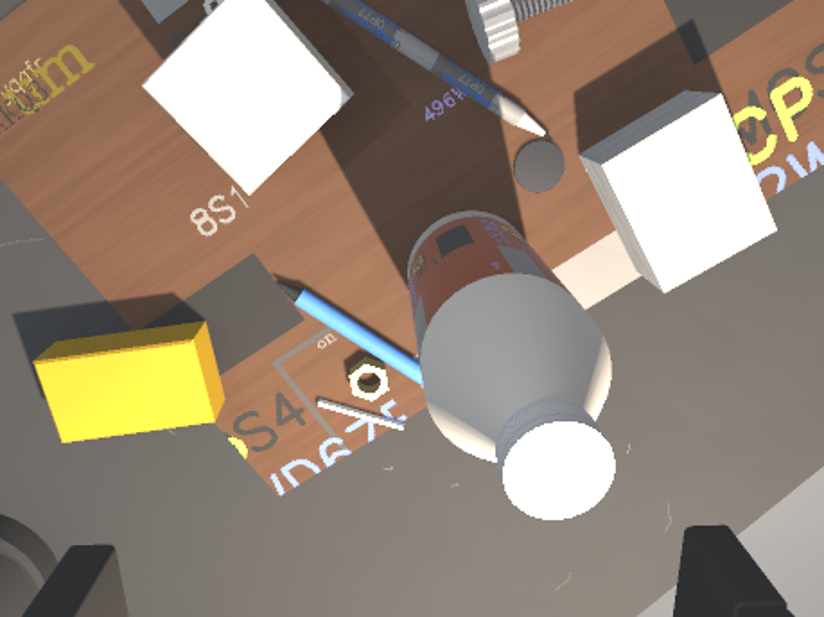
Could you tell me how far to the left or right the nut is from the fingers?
left 1.6 cm

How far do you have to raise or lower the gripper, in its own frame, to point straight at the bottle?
up 1.5 cm

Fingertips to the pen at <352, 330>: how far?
around 23.7 cm

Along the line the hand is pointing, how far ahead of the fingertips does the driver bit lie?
around 24.1 cm

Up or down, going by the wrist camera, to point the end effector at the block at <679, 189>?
up

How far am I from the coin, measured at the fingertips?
around 25.8 cm

